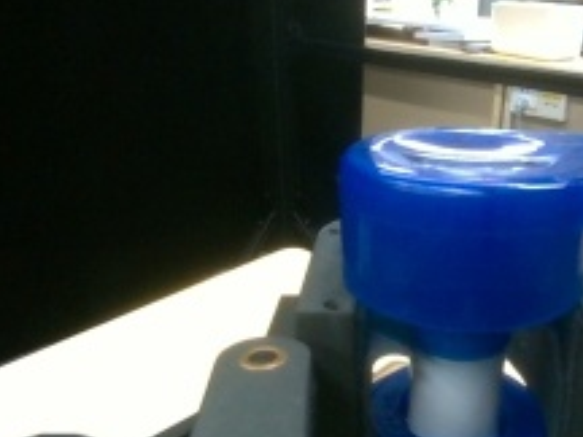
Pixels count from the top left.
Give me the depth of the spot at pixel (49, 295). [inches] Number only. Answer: 56.7
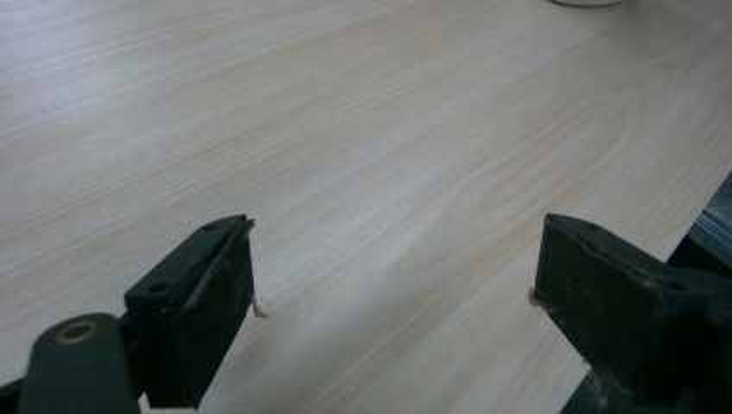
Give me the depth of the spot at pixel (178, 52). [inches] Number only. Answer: 7.2
